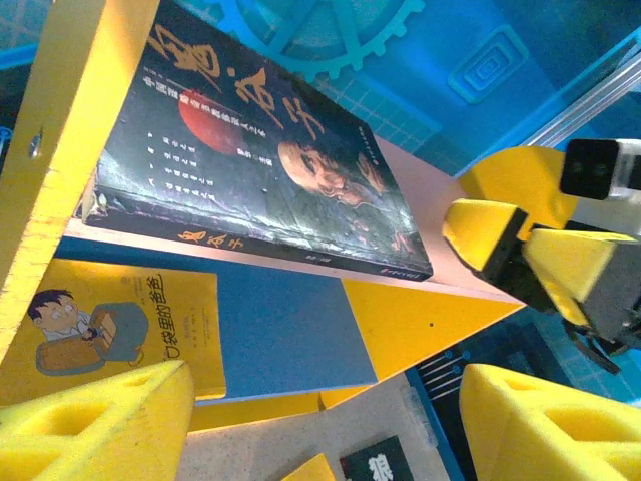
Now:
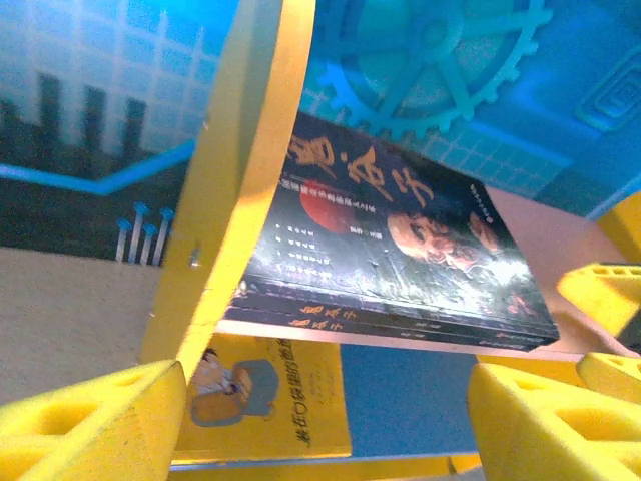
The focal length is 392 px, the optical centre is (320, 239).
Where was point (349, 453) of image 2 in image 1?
[223, 394]
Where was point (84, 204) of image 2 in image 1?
out of view
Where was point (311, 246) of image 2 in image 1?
[193, 163]
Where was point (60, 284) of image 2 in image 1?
out of view
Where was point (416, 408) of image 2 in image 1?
[291, 350]
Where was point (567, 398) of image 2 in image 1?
on the gripper
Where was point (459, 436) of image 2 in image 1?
[329, 373]
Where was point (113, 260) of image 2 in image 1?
out of view
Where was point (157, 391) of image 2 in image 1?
on the gripper
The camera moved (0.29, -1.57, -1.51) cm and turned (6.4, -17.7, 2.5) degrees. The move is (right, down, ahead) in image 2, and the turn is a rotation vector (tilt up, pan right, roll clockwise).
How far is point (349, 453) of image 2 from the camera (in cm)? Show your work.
In image 1: (223, 394)
Lens distortion: small
With the camera's turn undone = (223, 394) rotated by (-6.4, 17.7, -2.5) degrees = (352, 444)
Parallax in y = 444 - 453 = -9 px, too small to triangulate
Depth ≈ 42.3 cm
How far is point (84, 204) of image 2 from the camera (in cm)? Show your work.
In image 1: out of view, so can't triangulate
Depth ≈ 53.8 cm
